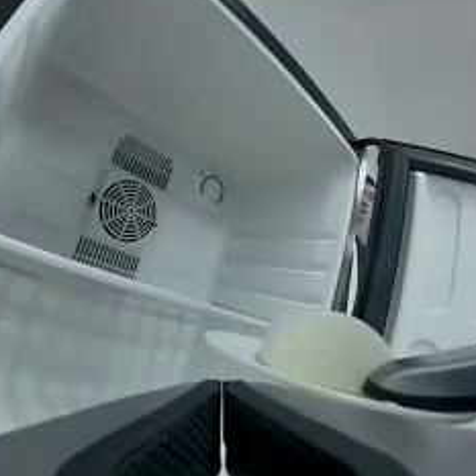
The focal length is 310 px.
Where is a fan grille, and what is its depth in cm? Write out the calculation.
Location: (127, 207)
Edge pixels: (127, 180), (127, 242)
Size in the image = 242 − 180 = 62 px
Real size ≈ 8.1 cm
Depth = focal length × real size ÷ size in the image = 310 × 8.1 ÷ 62 = 40.5 cm
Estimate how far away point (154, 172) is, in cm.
42.1
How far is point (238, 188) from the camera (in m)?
0.501
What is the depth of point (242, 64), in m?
0.277
